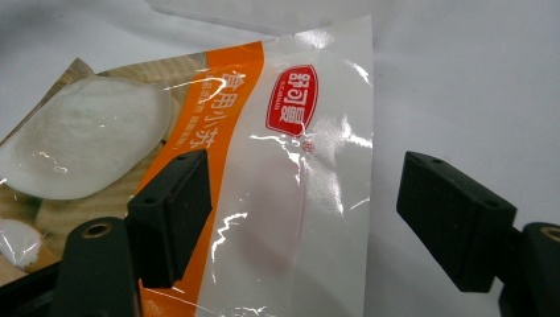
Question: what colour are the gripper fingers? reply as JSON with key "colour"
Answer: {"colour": "black"}

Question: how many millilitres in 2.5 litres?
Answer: 2500 millilitres

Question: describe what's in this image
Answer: A shiny plastic food packet with an orange stripe, Chinese text and a red logo lies on a whitish surface, with two dark gripper fingers in front of it.

Question: How far does the spot at pixel (276, 256) lie from the point of view of this shot? Roughly is fine.
Answer: 11 centimetres

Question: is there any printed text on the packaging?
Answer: Yes, there is.

